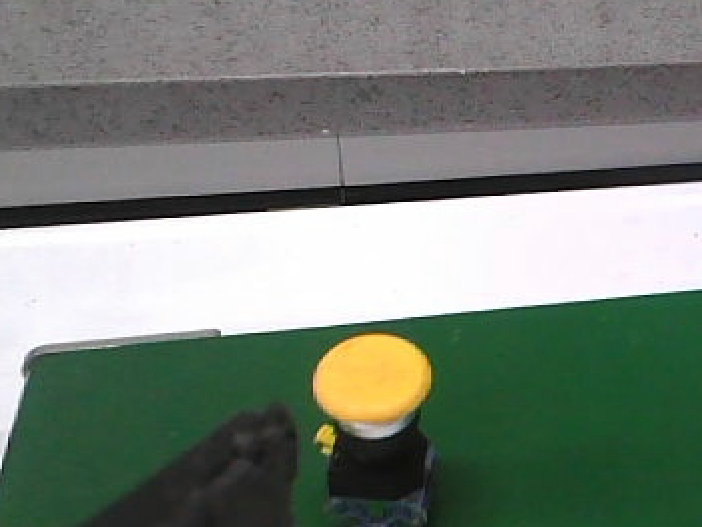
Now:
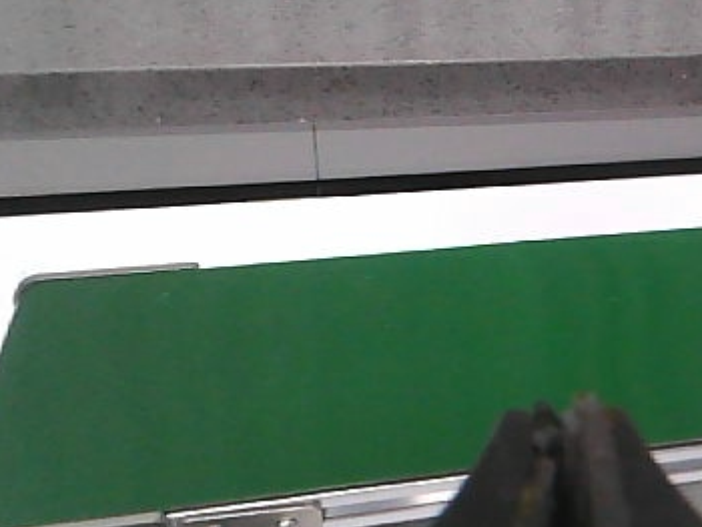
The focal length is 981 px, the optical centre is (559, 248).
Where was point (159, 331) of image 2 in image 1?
[177, 421]
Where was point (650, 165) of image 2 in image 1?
[697, 168]
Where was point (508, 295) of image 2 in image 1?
[551, 373]
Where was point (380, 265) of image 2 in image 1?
[412, 332]
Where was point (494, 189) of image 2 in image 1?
[529, 197]
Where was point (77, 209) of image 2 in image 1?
[88, 219]
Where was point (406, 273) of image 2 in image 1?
[441, 343]
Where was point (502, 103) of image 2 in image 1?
[540, 110]
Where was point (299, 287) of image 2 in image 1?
hidden
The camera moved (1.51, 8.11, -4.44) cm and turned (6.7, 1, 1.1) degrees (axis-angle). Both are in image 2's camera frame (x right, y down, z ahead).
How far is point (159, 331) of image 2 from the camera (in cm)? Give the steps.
In image 1: (177, 421)
Lens distortion: small
Without the rotation = (177, 421) rotated by (-6.7, -1, -1.1) degrees = (150, 552)
Shift in y = 552 - 331 = 221 px
Pixels from centre = 552 - 248 = 304 px
Depth = (focal length · move down - pixels from centre · move ahead) / shift = (981 · 8.11 - 304 · (-4.44)) / 221 = (7955.91 - (-1349.76)) / 221 = 9305.67 / 221 = 42.1 cm
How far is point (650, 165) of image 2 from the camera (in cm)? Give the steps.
In image 1: (697, 168)
Lens distortion: small
Without the rotation = (697, 168) rotated by (-6.7, -1, -1.1) degrees = (679, 280)
Shift in y = 280 - 165 = 115 px
Pixels from centre = 280 - 248 = 32 px
Depth = (focal length · move down - pixels from centre · move ahead) / shift = (981 · 8.11 - 32 · (-4.44)) / 115 = (7955.91 - (-142.08)) / 115 = 8097.99 / 115 = 70.4 cm
